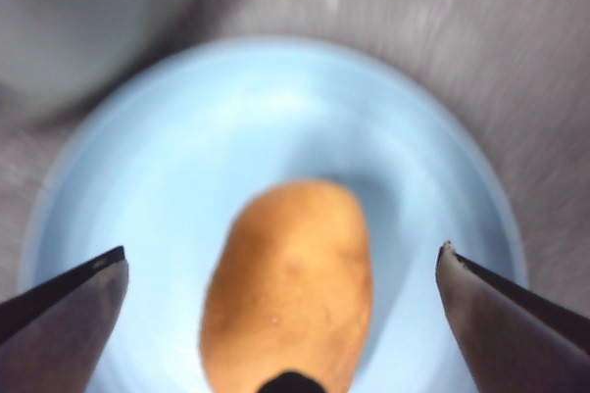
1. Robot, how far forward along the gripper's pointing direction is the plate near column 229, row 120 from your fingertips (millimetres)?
I'd say 89 millimetres.
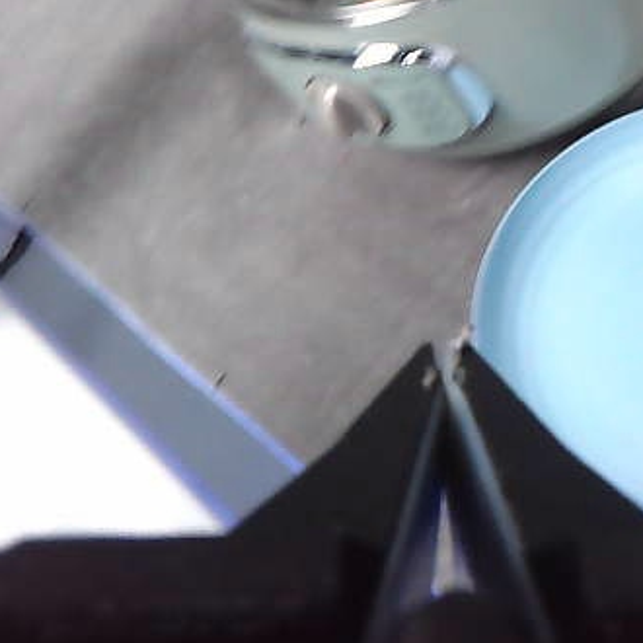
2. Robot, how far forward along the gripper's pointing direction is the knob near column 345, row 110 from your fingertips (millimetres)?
I'd say 267 millimetres.
